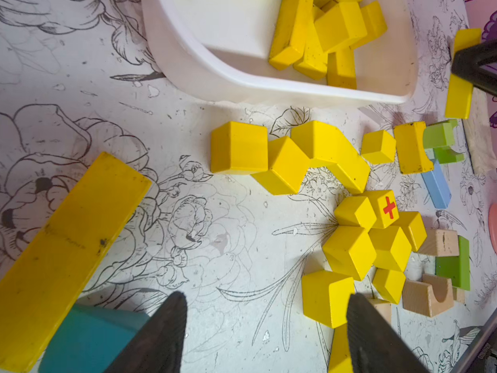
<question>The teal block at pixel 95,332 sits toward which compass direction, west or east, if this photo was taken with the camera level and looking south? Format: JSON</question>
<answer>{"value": "east"}</answer>
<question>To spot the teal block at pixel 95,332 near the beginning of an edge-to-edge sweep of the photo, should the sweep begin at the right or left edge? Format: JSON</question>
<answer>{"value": "left"}</answer>
